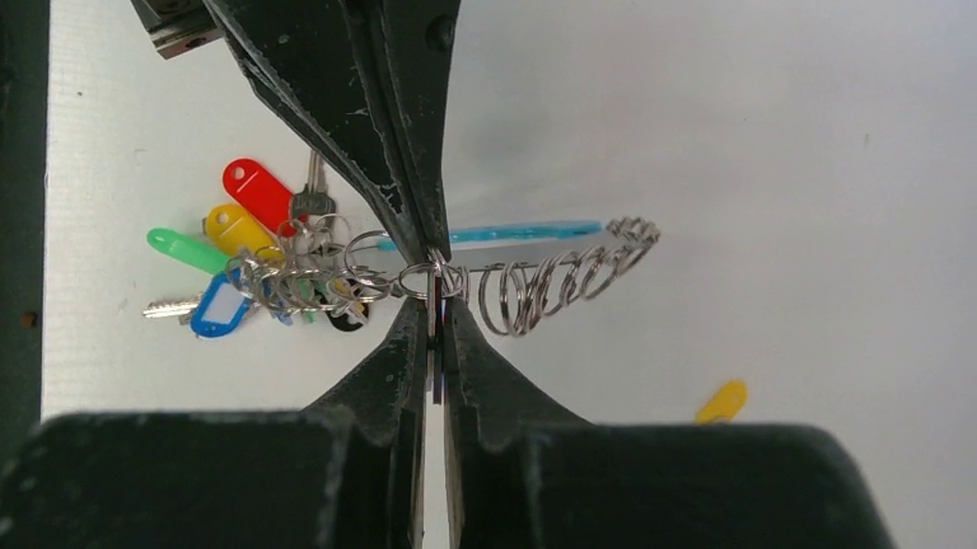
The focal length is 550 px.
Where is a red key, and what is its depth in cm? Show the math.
Pixel: (260, 192)
Opposite edges: (228, 164), (288, 217)
Size in pixels = sqrt((288 - 228)**2 + (217 - 164)**2) = 80 px
Real size ~ 4.0 cm
Depth = focal length * real size / size in pixels = 550 * 4.0 / 80 = 27.5 cm
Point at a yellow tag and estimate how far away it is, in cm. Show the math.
Pixel: (233, 230)
Opposite edges: (226, 253), (257, 223)
Size in pixels = sqrt((257 - 226)**2 + (253 - 223)**2) = 43 px
Real size ~ 2.1 cm
Depth = focal length * real size / size in pixels = 550 * 2.1 / 43 = 26.9 cm
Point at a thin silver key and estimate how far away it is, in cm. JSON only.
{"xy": [312, 202], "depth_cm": 28.3}
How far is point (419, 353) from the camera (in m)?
0.103
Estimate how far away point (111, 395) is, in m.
0.265
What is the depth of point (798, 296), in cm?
38.2
